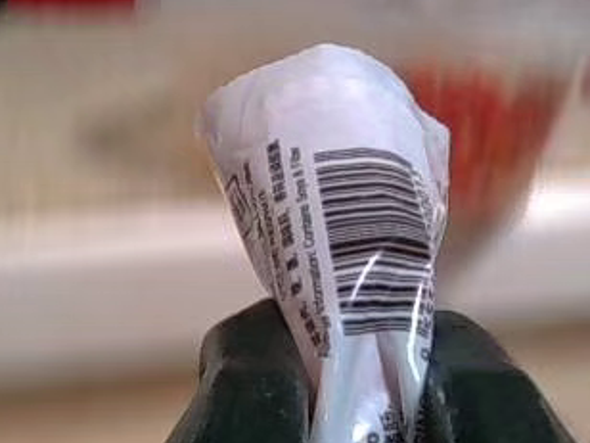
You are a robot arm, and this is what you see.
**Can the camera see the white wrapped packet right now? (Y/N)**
Y

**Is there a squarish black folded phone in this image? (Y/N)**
N

